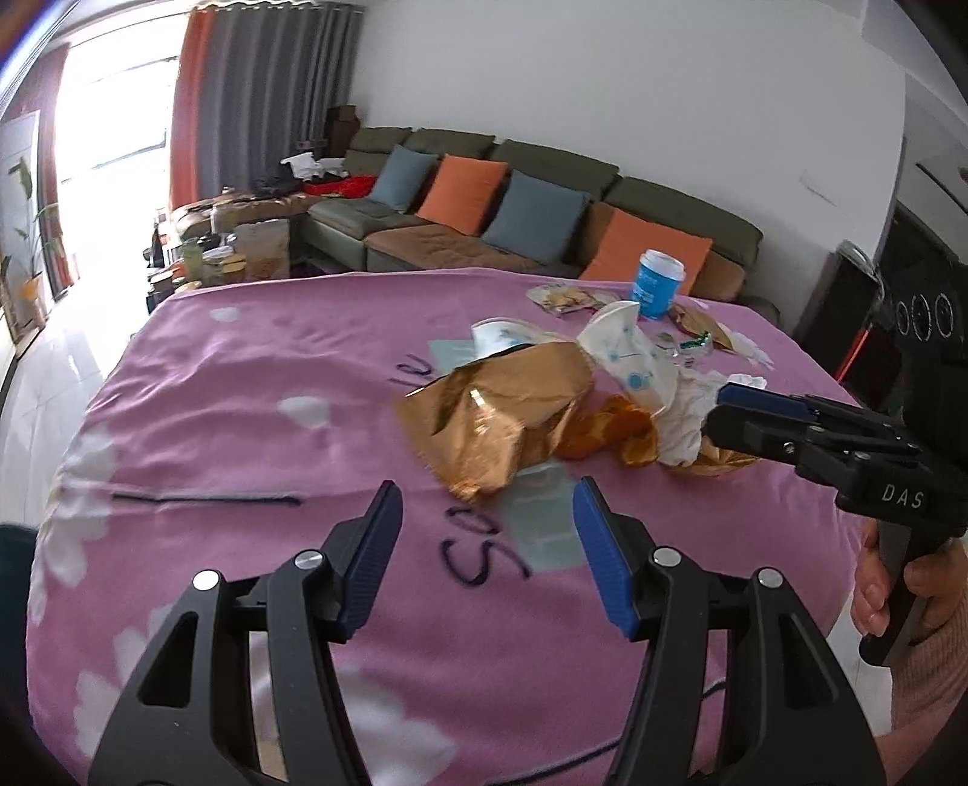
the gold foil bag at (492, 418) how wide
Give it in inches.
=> 2.4 inches
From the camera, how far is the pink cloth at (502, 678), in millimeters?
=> 111 millimeters
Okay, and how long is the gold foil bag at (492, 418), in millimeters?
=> 100 millimeters
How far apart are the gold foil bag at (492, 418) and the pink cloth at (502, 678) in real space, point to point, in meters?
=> 0.116 meters
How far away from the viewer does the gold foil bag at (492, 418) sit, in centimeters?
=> 17.5 centimeters
